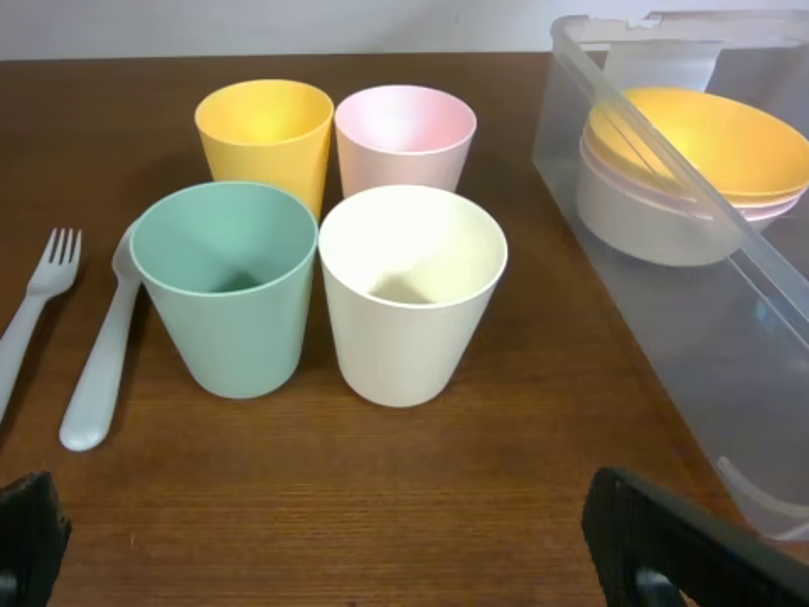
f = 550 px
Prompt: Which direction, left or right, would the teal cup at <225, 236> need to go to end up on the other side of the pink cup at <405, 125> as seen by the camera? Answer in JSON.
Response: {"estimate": "right"}

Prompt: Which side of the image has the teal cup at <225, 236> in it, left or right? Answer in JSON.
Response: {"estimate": "left"}

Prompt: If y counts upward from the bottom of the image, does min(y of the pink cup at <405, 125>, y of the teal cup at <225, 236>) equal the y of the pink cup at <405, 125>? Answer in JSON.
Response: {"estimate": "no"}

